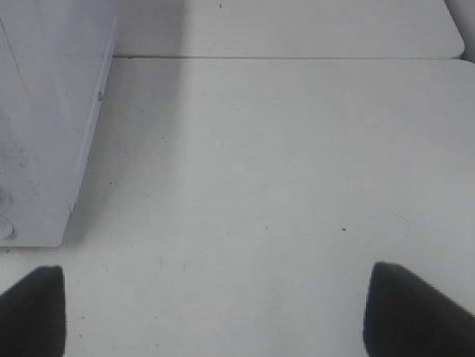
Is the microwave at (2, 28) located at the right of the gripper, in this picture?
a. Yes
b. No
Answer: b
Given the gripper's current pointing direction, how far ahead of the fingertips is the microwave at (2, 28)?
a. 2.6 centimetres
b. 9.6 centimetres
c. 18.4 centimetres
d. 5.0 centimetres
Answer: c
